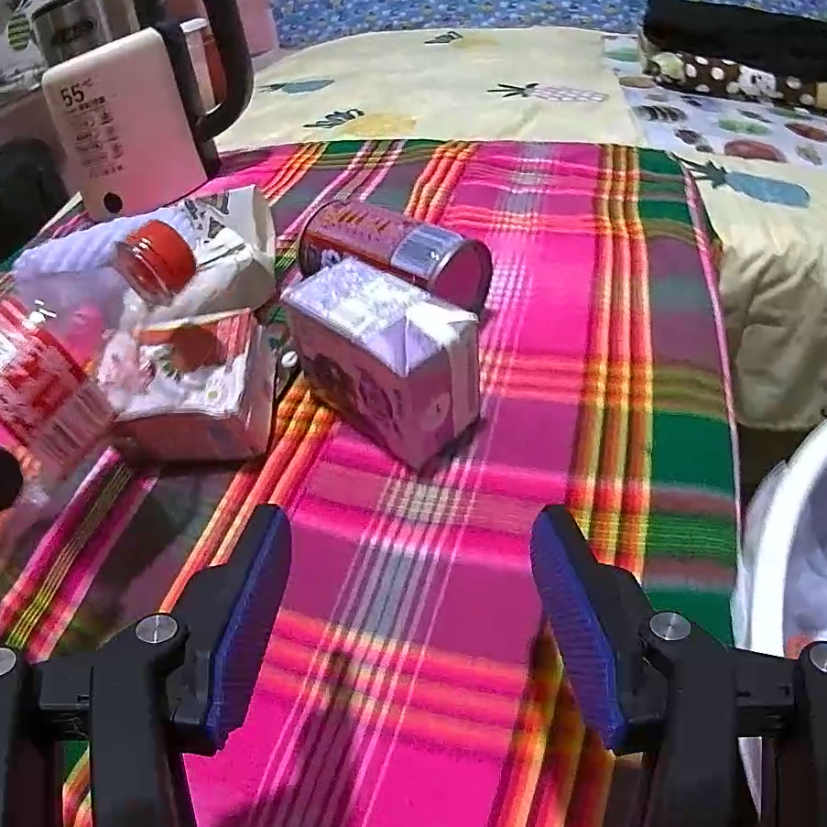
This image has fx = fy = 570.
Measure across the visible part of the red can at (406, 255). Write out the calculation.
True size ≈ 9.2 cm
Edge pixels: (303, 231), (492, 276)
Size in the image = √((492 - 303)² + (276 - 231)²) = 194 px
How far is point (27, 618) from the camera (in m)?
0.173
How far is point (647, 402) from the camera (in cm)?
21.6
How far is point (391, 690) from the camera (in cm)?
14.9
